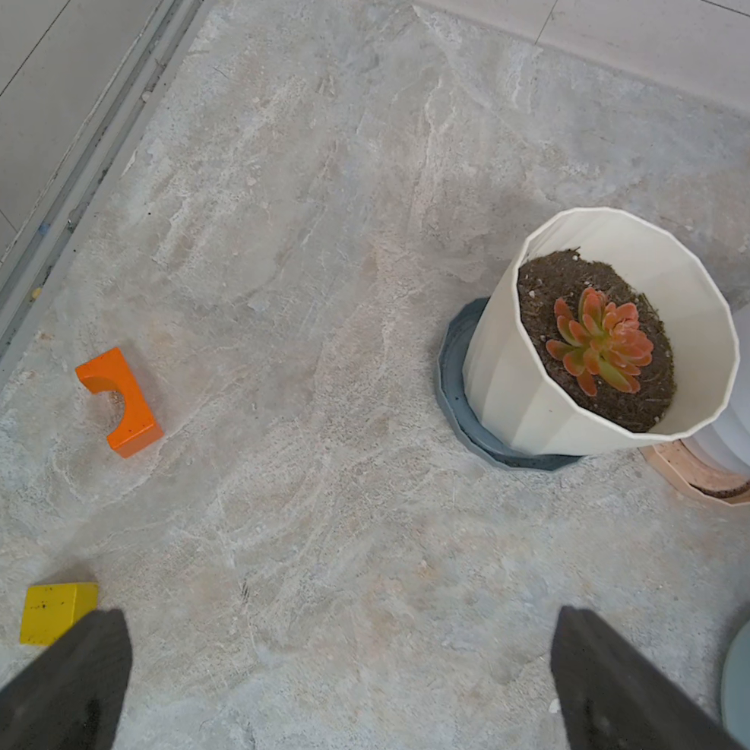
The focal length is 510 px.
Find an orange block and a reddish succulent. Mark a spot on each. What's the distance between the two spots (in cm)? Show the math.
Orange block: at (102, 373), depth ~ 33.2 cm
Reddish succulent: at (609, 347), depth ~ 30.7 cm
Gap across the image ~ 31.7 cm
Depth gap = 33.2 - 30.7 = 2.5 cm
Straight-line distance = sqrt(gap across the image**2 + depth gap**2) = sqrt(31.7**2 + 2.5**2) = 31.8 cm
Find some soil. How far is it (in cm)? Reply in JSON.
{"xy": [554, 278], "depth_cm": 33.9}
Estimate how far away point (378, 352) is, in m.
0.40
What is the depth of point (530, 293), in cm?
33.4
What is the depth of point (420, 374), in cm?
39.4
